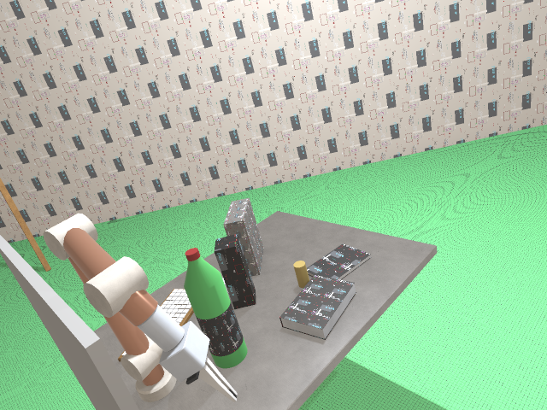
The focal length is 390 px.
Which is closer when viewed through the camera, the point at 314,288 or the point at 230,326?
the point at 230,326

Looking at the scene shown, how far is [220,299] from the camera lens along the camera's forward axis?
89.5 cm

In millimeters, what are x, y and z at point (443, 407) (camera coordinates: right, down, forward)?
(597, 714, 1385)

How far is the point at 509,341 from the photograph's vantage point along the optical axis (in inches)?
61.62

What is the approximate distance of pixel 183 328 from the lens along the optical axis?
723 mm

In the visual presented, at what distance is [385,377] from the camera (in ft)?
5.10

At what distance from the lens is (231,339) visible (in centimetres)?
93.3

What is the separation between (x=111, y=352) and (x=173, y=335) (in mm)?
561

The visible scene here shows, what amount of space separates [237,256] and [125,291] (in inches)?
18.78

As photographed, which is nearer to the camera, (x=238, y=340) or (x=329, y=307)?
(x=238, y=340)

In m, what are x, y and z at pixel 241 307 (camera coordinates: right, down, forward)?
(-0.094, 0.300, 1.157)

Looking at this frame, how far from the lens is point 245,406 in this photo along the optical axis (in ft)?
2.78

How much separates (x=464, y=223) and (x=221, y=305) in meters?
1.97

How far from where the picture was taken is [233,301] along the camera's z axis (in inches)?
45.13

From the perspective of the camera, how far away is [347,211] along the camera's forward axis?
9.517ft

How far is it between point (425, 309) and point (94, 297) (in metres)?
1.59

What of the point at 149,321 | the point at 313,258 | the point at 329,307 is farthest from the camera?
the point at 313,258
